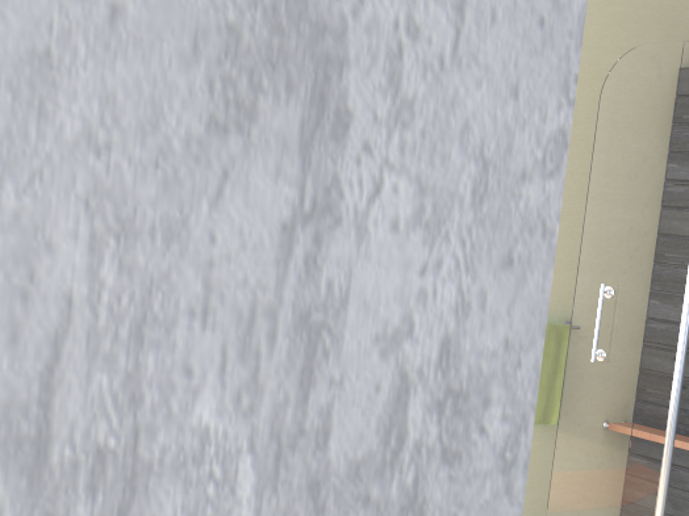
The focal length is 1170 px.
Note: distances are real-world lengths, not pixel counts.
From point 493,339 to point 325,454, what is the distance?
0.18 ft

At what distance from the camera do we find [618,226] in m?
4.37

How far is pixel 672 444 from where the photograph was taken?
13.5ft

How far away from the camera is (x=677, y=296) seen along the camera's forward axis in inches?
163

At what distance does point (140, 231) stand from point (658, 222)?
418 centimetres

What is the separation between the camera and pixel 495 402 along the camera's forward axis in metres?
0.28

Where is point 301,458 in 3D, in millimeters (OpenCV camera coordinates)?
(-9, 43, 248)

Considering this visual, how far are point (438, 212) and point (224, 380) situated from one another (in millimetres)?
65

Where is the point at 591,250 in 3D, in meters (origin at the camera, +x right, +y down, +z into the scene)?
(0.95, -0.03, 4.47)

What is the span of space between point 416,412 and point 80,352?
8 centimetres

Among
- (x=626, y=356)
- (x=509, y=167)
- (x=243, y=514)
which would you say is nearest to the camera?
(x=243, y=514)

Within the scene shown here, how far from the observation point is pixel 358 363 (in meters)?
0.25

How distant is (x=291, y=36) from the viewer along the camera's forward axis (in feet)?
0.78

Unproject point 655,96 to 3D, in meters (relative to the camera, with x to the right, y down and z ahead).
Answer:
(1.14, -0.59, 4.29)

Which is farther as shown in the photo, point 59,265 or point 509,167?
point 509,167

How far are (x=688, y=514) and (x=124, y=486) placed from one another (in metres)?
4.29

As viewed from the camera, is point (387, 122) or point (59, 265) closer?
point (59, 265)

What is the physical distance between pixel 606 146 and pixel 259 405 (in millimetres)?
4356

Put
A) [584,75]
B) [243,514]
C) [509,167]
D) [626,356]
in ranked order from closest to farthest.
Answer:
1. [243,514]
2. [509,167]
3. [626,356]
4. [584,75]

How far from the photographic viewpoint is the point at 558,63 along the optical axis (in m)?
0.28

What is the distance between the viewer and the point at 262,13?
0.23m

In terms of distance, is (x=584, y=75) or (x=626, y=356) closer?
(x=626, y=356)

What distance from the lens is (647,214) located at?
14.0 ft
